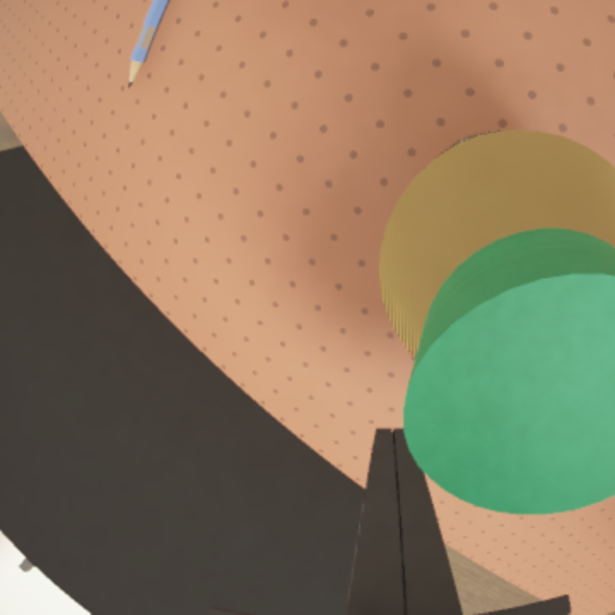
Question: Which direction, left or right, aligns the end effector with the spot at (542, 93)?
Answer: Right!

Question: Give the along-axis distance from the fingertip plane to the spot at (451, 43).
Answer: Approximately 72mm.

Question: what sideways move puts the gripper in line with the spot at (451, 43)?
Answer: Close to 20mm to the right.

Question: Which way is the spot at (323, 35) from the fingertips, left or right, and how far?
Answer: Best guess: 25mm to the left.

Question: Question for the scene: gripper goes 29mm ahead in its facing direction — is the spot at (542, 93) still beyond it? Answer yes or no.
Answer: yes

